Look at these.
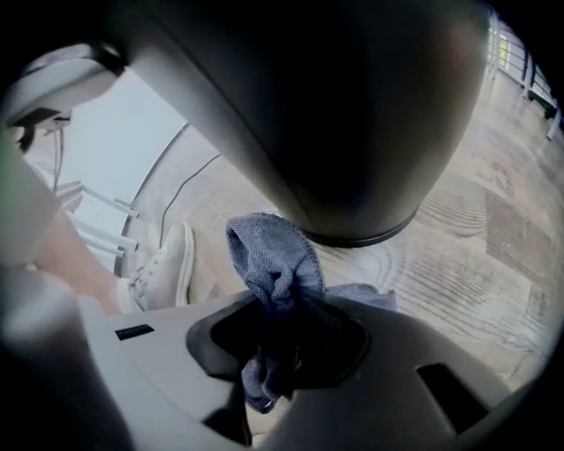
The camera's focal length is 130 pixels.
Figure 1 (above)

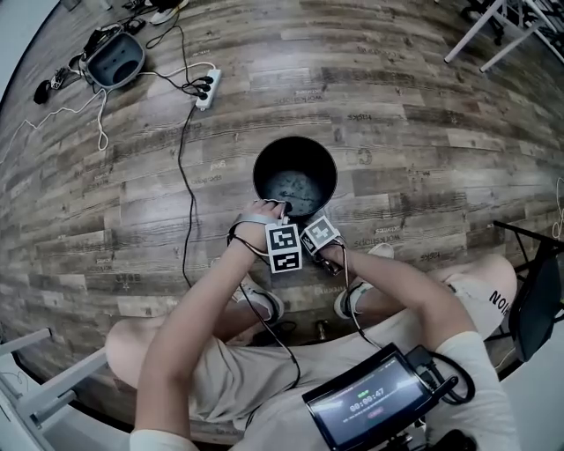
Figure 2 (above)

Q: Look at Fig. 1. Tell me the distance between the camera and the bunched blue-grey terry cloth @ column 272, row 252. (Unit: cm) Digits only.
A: 8.6
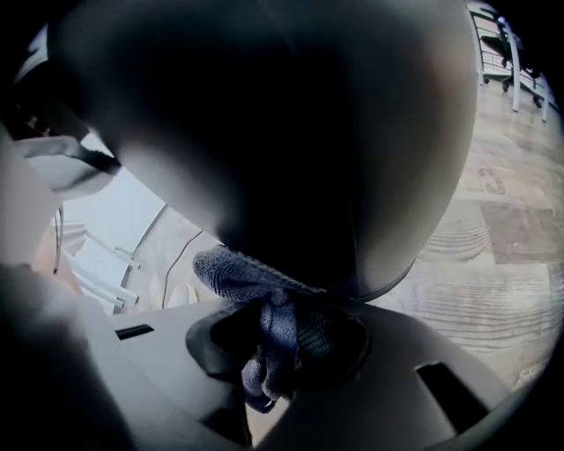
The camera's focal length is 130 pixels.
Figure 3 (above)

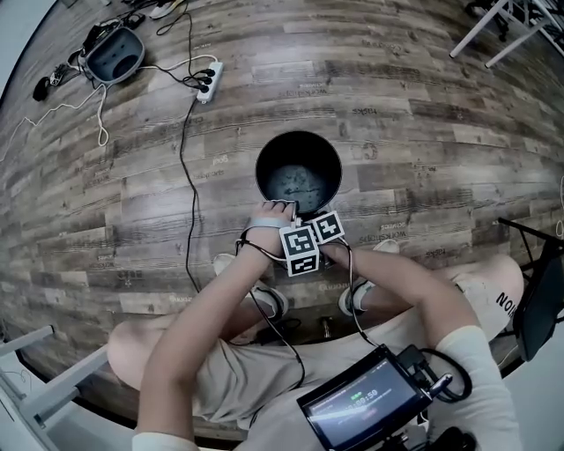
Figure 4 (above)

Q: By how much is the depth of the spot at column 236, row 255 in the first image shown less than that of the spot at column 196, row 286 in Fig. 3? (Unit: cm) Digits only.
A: 18.8
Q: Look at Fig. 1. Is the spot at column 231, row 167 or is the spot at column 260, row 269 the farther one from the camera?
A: spot at column 231, row 167
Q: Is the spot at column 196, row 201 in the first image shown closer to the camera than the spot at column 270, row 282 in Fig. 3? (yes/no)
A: No
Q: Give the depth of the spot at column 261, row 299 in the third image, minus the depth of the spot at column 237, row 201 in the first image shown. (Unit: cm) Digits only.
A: -17.6
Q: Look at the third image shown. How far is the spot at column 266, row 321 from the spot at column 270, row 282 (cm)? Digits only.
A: 3.1
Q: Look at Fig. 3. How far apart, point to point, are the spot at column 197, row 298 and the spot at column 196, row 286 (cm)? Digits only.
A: 3.6
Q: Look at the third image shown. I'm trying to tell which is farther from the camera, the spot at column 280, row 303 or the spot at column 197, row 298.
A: spot at column 197, row 298
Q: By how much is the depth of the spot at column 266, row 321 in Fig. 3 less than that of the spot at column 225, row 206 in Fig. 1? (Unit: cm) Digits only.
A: 19.1
